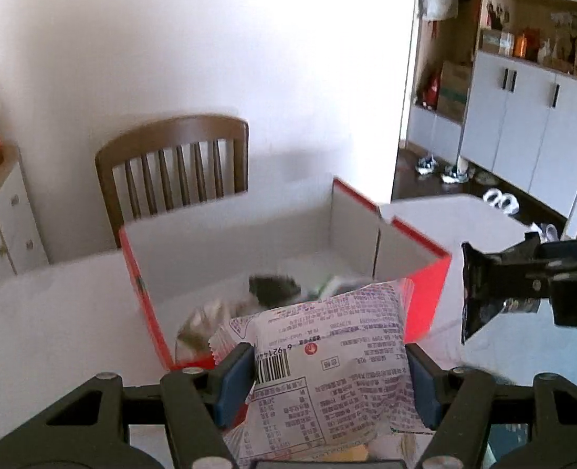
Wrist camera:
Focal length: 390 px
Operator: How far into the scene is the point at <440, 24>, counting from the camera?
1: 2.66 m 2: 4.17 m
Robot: 1
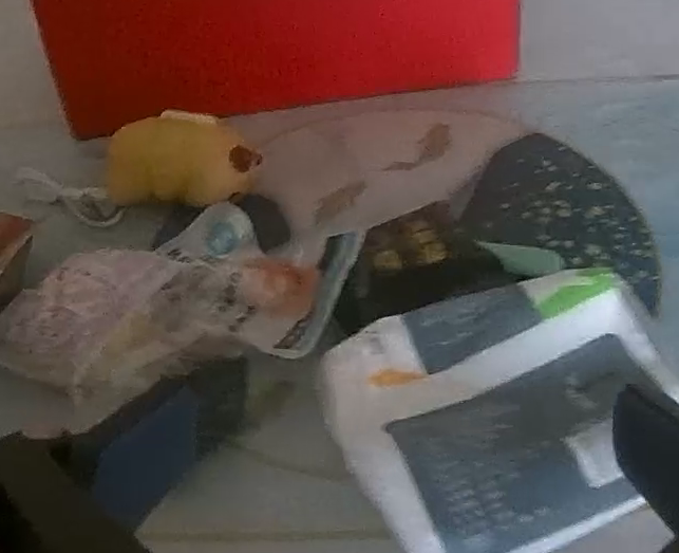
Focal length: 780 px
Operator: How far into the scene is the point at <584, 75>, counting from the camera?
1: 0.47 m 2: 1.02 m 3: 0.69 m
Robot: 1
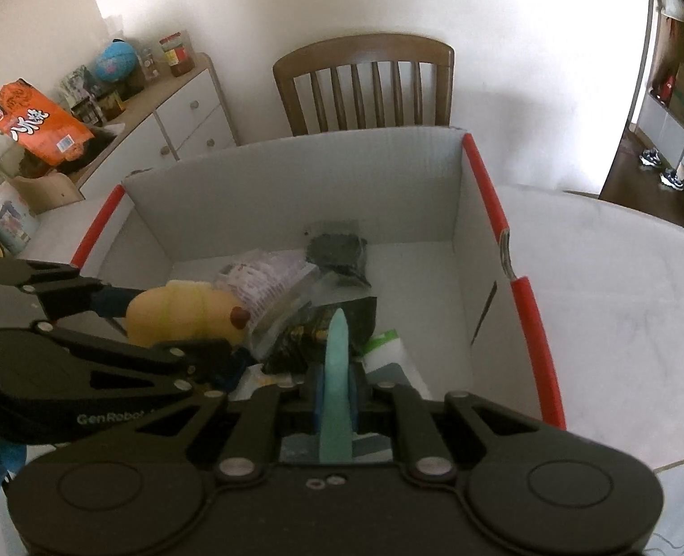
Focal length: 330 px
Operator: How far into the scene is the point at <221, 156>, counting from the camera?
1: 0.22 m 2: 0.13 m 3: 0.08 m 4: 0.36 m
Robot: 1
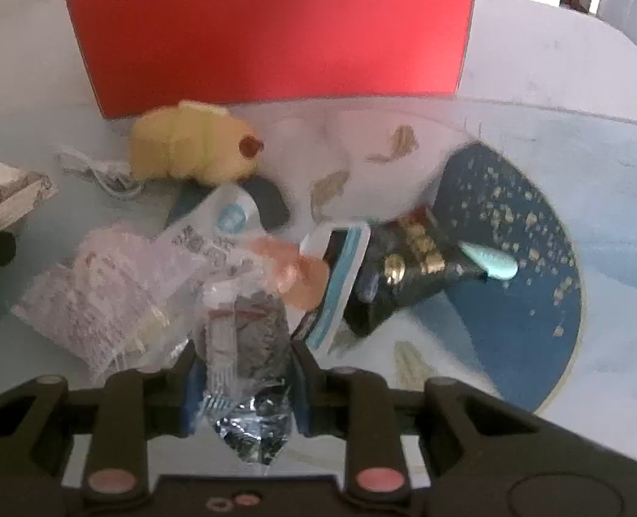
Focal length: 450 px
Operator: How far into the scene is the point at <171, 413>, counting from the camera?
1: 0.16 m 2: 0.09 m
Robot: 2
